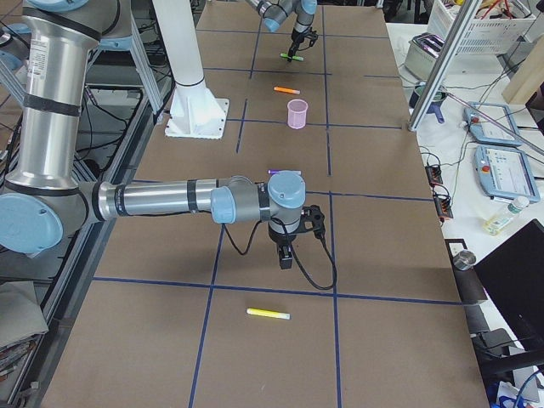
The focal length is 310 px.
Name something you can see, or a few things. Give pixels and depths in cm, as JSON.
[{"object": "orange highlighter pen", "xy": [277, 88], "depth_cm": 161.2}, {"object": "yellow highlighter pen", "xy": [255, 312], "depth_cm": 97.0}, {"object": "silver toaster", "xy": [423, 49], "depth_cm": 176.6}, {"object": "black monitor", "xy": [511, 276], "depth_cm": 86.0}, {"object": "blue pot with lid", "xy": [440, 95], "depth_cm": 163.6}, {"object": "clear bottle yellow liquid", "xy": [495, 224], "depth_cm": 121.0}]
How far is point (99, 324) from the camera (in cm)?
95.8
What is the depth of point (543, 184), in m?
1.390
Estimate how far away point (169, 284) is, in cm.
103.0
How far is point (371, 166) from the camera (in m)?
1.331
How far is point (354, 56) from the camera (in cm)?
179.9
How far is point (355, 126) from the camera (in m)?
1.463
